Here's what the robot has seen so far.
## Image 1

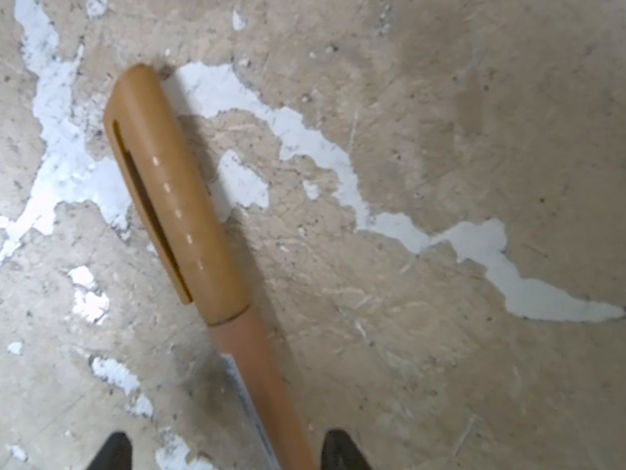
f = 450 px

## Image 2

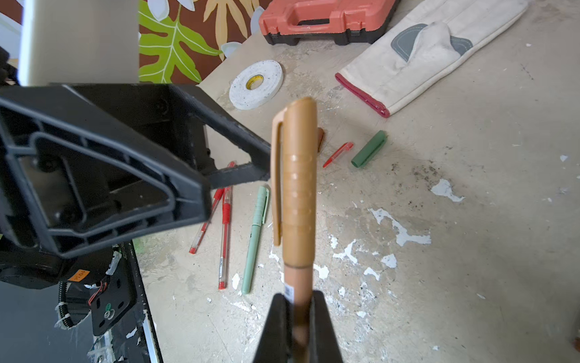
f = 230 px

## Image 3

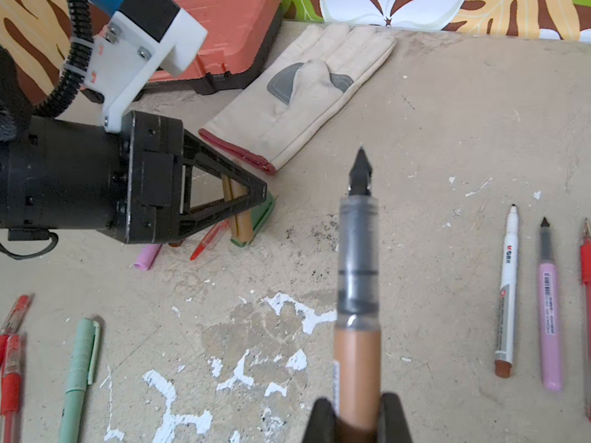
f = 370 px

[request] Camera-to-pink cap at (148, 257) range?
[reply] 361 mm.
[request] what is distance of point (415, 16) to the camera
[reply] 504 mm.
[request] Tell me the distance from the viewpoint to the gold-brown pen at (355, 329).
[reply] 86 mm.
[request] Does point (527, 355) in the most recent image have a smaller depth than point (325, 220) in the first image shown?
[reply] Nope.
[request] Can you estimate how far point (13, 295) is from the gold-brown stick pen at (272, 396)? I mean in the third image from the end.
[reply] 70 mm.
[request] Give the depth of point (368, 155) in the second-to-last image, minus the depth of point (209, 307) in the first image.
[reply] 192 mm.
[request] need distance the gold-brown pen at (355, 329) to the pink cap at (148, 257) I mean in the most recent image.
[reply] 311 mm.
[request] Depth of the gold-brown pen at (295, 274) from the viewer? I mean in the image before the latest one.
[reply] 86 mm.
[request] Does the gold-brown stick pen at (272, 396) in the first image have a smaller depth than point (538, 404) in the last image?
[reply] Yep.
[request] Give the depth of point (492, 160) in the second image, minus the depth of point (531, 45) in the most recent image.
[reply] -148 mm.
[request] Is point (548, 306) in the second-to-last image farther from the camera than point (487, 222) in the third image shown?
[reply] Nope.
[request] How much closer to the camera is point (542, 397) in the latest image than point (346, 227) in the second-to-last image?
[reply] 65 mm.
